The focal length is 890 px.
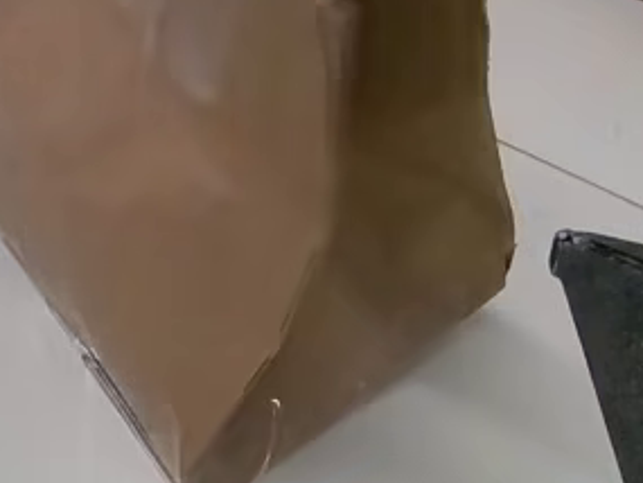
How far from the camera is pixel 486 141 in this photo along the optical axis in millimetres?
199

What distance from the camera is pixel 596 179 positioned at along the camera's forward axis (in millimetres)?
327

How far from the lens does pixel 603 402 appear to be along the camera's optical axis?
10.4 centimetres

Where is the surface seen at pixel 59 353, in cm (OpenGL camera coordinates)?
(-6.8, -2.9, -22.7)

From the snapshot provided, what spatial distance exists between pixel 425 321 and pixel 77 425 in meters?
0.090

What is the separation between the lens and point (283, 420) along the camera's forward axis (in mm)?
210

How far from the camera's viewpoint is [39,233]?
22.1cm

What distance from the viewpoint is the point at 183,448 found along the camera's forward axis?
196mm

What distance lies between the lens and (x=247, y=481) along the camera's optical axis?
0.686ft

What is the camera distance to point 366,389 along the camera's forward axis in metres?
0.230

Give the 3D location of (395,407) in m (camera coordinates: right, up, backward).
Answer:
(0.018, -0.042, -0.235)

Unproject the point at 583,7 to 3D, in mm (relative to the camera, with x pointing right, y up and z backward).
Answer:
(118, 108, -429)

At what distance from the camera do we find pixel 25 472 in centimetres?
20.2
